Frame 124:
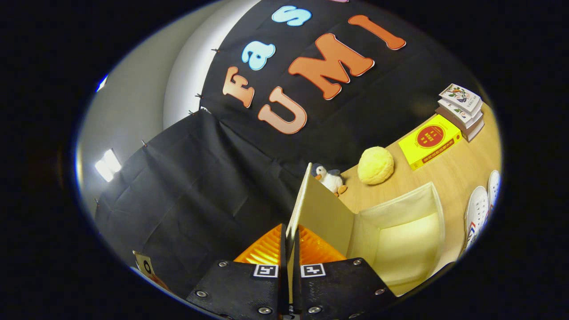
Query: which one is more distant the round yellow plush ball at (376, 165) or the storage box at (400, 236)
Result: round yellow plush ball
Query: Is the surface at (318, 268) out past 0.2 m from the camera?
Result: No
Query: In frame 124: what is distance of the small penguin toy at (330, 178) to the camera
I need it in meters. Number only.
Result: 0.695
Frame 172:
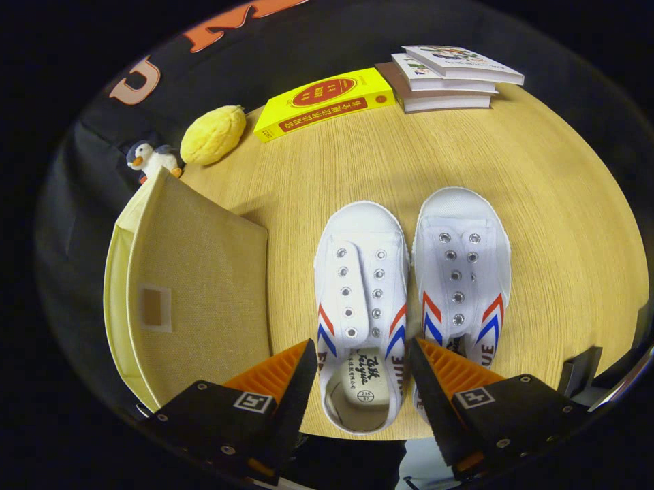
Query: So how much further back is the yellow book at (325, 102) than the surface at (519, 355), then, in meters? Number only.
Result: 0.195
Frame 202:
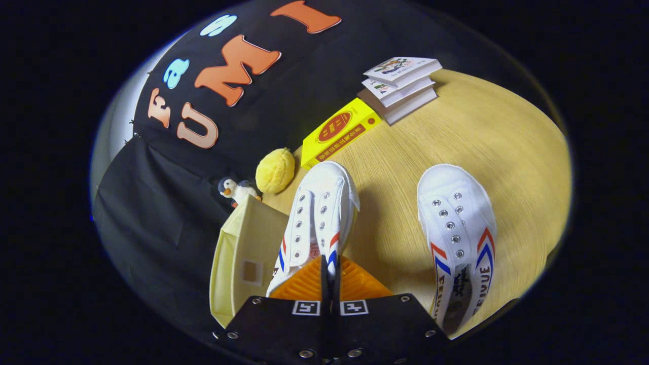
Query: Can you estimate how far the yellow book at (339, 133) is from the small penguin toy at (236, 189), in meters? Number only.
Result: 0.547
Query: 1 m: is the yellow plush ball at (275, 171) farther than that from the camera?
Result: No
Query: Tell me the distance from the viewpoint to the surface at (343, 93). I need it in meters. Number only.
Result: 0.588
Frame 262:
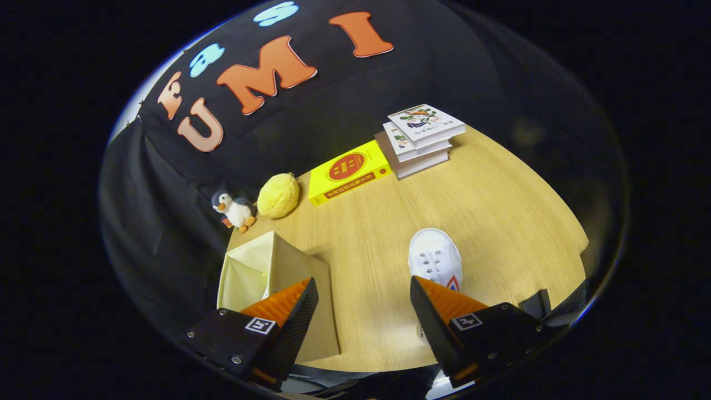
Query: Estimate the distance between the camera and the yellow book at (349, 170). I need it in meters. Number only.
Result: 0.549
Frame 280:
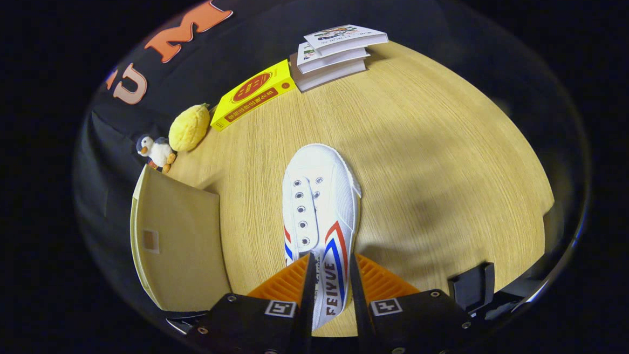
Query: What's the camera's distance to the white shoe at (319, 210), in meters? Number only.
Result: 0.176
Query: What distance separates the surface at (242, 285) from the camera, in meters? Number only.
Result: 0.219
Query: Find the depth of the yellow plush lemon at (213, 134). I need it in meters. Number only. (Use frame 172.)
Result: 0.366
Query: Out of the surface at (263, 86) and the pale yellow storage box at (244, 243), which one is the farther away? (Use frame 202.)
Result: surface at (263, 86)
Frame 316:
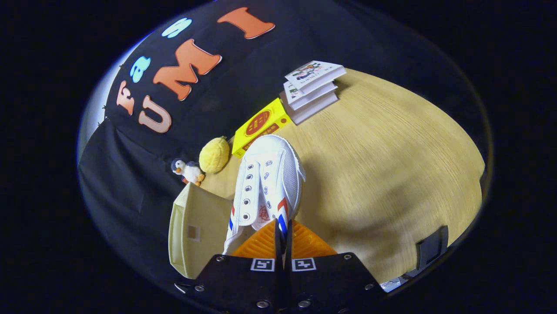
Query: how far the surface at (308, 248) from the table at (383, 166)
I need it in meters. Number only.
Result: 0.196
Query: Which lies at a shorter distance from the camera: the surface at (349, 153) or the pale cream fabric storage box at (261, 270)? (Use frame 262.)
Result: pale cream fabric storage box at (261, 270)
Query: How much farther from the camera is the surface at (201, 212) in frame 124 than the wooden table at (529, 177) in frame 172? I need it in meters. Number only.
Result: 0.606
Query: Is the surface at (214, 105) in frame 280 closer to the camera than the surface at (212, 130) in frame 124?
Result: Yes
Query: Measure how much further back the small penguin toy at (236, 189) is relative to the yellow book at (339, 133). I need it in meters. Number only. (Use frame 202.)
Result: 0.245
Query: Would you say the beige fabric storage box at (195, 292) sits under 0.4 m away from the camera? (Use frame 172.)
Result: Yes
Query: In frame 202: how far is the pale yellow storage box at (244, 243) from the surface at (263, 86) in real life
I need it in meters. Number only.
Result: 0.710
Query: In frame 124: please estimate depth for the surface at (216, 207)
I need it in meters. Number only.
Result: 0.858
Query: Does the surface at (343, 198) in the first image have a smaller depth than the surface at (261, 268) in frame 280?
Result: No
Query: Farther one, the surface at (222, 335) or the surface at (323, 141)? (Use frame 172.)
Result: surface at (323, 141)
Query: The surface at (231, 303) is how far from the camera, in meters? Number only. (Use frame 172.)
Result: 0.205
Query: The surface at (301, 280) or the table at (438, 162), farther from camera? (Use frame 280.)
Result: table at (438, 162)
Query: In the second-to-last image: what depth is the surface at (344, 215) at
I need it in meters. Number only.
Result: 0.166
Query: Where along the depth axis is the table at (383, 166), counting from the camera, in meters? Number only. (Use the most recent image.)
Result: 0.196
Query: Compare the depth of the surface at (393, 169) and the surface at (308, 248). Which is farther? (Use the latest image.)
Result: surface at (393, 169)
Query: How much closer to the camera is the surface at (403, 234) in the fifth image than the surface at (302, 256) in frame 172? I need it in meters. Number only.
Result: 0.090
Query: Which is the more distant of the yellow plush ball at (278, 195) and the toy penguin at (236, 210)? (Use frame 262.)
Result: toy penguin
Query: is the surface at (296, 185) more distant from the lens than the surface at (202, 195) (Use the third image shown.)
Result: No
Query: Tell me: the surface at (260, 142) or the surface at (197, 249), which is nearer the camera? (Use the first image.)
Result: surface at (197, 249)
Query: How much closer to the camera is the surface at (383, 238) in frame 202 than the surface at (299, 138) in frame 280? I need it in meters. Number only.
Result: 0.070
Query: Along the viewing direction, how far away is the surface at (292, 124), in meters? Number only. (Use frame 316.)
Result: 0.441
